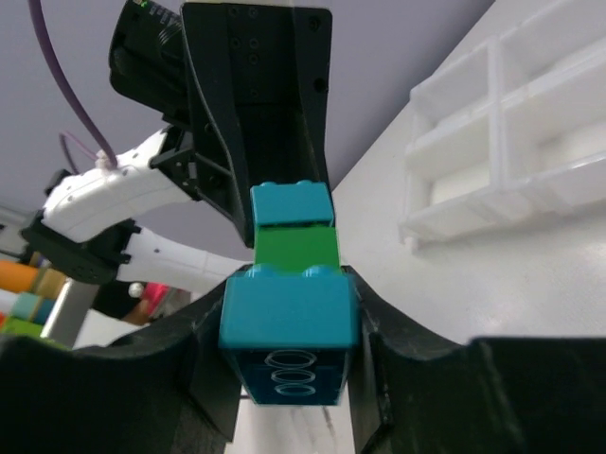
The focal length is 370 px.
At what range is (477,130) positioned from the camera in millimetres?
455

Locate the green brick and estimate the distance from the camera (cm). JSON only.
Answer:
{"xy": [296, 248], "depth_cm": 13.8}

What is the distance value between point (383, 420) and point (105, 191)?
38.9 centimetres

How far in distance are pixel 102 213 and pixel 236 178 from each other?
30.4 cm

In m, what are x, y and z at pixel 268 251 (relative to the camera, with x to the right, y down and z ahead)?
(-0.015, 0.009, 0.137)

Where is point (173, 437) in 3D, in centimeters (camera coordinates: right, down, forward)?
(-2.6, 4.1, 7.0)

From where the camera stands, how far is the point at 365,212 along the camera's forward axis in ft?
2.244

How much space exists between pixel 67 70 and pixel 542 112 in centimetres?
70.9

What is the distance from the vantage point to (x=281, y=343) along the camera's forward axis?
0.087m

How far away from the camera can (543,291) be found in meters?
0.382

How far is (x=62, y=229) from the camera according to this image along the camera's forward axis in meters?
0.415

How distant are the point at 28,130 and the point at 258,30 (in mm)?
671

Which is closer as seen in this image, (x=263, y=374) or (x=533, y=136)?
(x=263, y=374)

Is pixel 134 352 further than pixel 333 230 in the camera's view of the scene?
No

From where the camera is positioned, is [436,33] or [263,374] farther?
[436,33]

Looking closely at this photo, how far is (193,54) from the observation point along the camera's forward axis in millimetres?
177

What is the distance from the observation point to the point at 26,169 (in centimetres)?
70.0

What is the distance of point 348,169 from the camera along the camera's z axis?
32.92 inches
